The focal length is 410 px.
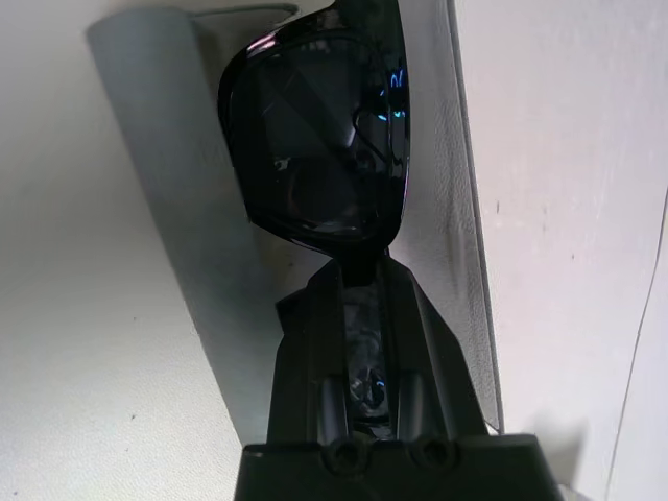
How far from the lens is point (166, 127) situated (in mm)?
120

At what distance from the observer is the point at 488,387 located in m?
0.219

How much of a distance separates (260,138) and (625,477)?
39.6 cm

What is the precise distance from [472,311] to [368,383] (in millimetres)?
90

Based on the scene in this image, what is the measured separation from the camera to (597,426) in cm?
28.8

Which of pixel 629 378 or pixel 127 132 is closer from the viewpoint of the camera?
pixel 127 132

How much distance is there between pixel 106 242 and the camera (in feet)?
0.386

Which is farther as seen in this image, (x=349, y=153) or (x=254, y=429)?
(x=254, y=429)

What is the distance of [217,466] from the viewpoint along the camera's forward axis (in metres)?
0.149

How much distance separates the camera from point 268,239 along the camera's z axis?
139mm

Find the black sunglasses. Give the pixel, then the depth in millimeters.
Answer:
[318,136], 117 millimeters

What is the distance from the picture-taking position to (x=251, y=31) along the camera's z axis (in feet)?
0.417

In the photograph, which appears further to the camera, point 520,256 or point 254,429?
point 520,256

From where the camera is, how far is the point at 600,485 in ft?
1.014

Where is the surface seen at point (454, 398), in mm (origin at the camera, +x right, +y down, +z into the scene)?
(25, 30, 81)

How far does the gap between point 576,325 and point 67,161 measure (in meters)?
0.272

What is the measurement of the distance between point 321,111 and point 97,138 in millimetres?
62

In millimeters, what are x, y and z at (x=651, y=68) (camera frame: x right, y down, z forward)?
(185, -104, 234)
